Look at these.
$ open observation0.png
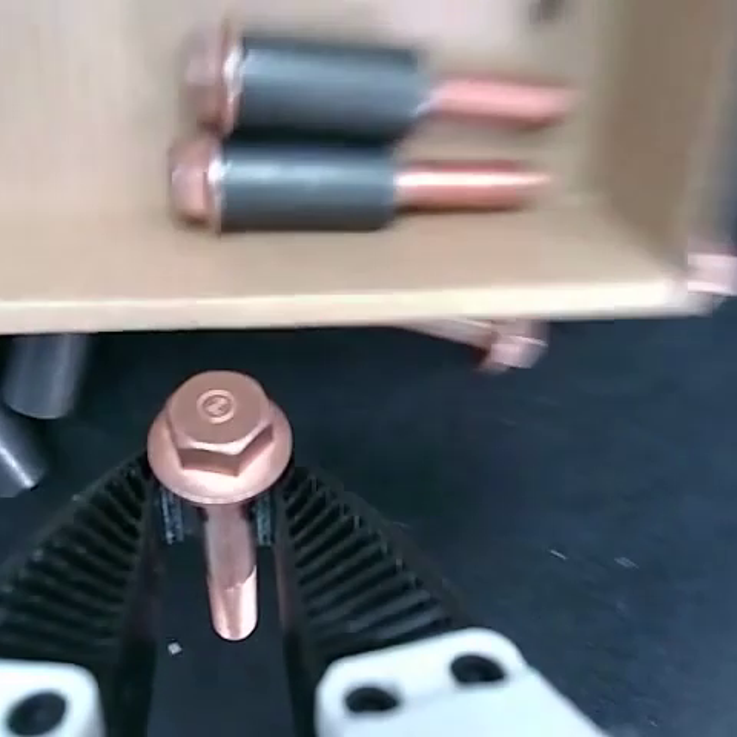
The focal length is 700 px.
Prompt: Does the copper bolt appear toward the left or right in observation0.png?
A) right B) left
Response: B)

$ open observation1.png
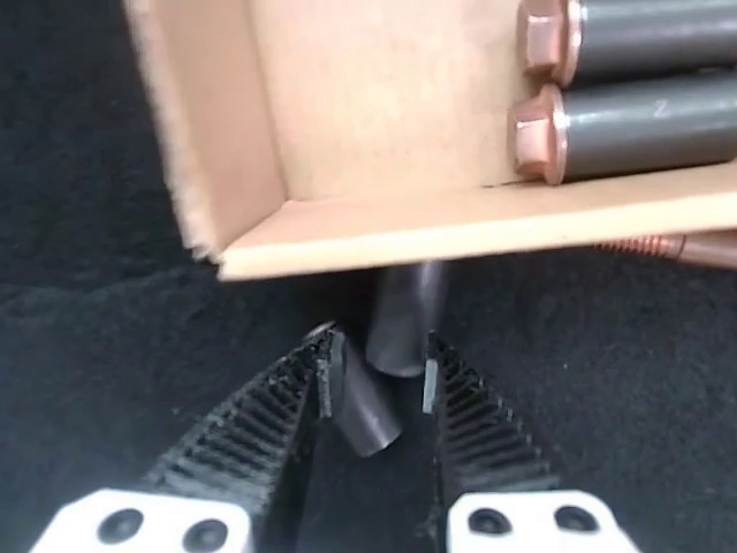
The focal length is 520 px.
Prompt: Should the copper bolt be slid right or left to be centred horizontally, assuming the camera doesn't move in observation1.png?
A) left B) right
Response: A)

